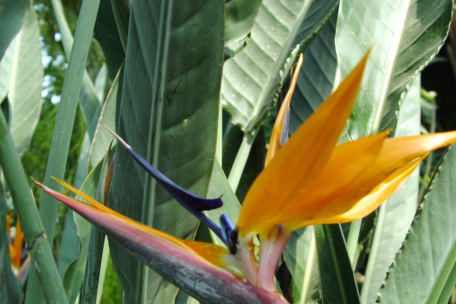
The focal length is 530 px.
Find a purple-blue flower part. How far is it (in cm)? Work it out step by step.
Location: (179, 191)
Edges: (105, 126), (227, 236)
Span in pixels = sqrt((227 - 105)**2 + (236 - 126)**2) = 164 px
True span ~ 8.9 cm
Depth = focal length * true span / span in pixels = 530 * 8.9 / 164 = 28.8 cm
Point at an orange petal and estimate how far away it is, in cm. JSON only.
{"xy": [368, 180], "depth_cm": 26.6}
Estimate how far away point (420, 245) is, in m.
0.369
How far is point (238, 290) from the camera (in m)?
0.272
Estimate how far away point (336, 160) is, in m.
0.264
